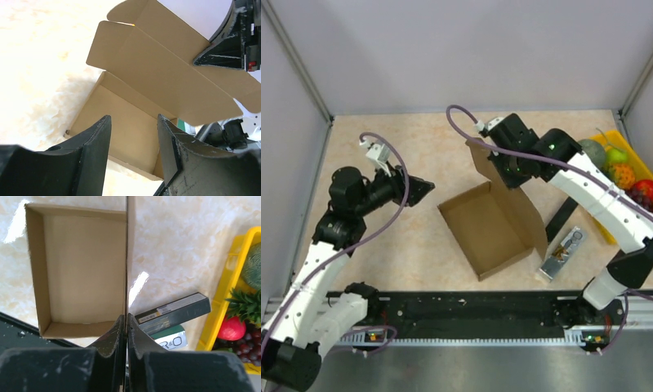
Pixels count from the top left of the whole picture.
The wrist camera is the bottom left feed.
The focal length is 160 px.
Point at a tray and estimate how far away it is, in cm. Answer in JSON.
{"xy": [82, 269], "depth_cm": 37.1}
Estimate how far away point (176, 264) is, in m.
0.401
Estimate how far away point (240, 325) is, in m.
0.389
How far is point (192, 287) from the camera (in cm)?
42.5
